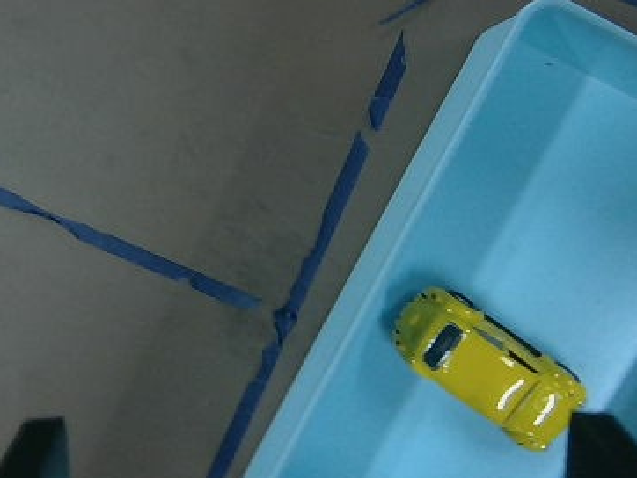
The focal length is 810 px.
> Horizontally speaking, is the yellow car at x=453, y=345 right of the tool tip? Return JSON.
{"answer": true}
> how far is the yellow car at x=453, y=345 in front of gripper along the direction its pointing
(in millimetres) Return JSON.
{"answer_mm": 253}
